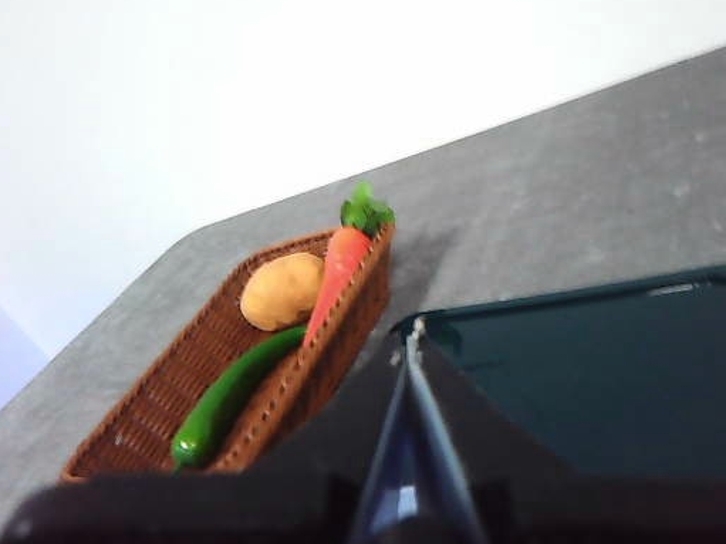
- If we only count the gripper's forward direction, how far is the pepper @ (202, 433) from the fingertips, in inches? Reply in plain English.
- The forward offset of the pepper @ (202, 433) from the gripper's fingertips along the tool axis is 11.3 inches.
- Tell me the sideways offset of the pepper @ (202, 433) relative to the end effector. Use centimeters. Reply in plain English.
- The lateral shift required before the jaws line up with the pepper @ (202, 433) is 15.4 centimeters to the left.
